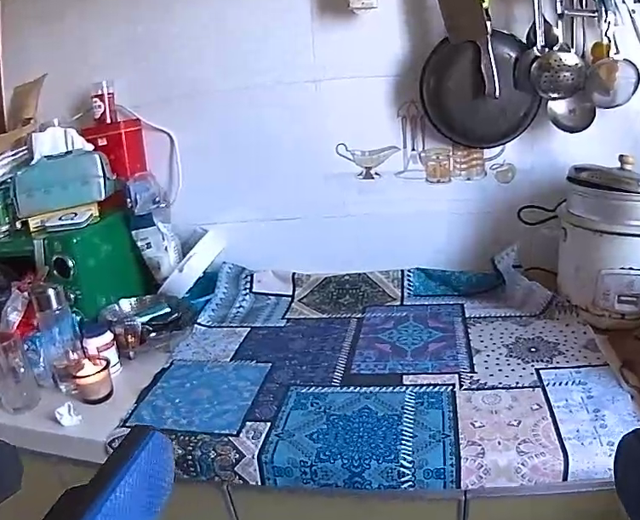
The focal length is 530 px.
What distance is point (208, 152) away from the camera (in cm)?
106.4

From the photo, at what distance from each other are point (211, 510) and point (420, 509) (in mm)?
299

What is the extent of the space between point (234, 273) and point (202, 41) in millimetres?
486

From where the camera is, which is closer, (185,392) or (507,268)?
(185,392)

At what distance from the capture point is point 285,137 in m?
1.024

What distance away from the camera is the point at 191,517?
702 millimetres

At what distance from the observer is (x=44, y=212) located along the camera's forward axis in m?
0.911

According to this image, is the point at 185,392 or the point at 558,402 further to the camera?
the point at 185,392

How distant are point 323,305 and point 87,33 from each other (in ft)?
2.661

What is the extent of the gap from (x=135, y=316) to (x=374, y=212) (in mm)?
502

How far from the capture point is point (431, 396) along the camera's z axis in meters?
0.694

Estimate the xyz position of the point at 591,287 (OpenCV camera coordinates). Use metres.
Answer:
(0.444, 0.042, 0.781)

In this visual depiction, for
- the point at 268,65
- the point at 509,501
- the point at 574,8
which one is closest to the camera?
the point at 509,501

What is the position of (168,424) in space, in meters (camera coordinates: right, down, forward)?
(-0.220, 0.227, 0.696)

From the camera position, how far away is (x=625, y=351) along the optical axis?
2.309ft

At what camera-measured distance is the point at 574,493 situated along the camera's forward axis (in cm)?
55.7

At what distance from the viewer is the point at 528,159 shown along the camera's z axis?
0.943 metres
